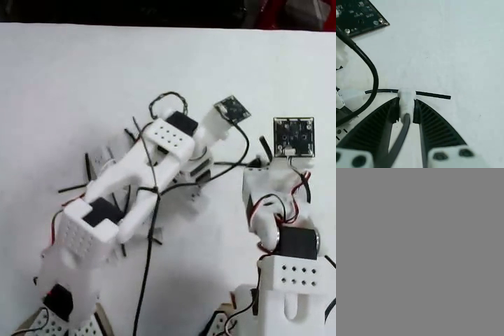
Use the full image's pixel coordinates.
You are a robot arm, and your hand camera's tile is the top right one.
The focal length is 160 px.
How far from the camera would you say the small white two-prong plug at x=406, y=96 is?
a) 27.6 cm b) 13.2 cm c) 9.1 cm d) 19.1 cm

b

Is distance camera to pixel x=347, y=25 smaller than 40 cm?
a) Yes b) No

a

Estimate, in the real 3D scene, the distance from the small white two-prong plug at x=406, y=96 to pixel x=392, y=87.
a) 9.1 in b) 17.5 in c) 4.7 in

c

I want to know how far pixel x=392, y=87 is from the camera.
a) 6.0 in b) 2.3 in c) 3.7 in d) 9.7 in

d

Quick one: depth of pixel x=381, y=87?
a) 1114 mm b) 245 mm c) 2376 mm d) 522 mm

b

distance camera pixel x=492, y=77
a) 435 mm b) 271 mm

b

